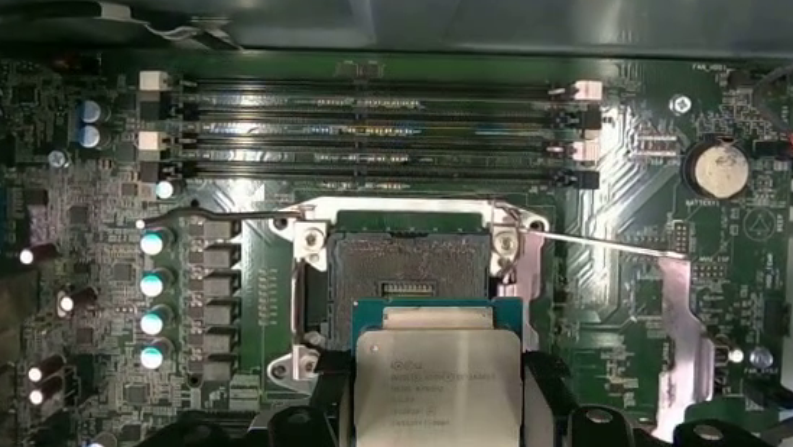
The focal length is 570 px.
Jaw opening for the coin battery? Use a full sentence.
The coin battery is roughly 2.4 centimeters across.

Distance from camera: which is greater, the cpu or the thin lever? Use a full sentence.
Given the cpu and the thin lever, the farther one from the lens is the thin lever.

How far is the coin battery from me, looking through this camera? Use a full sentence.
From where the picture was taken, the coin battery is about 20.9 centimeters away.

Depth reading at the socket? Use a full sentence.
Measured from the camera, the socket is 21.1 centimeters away.

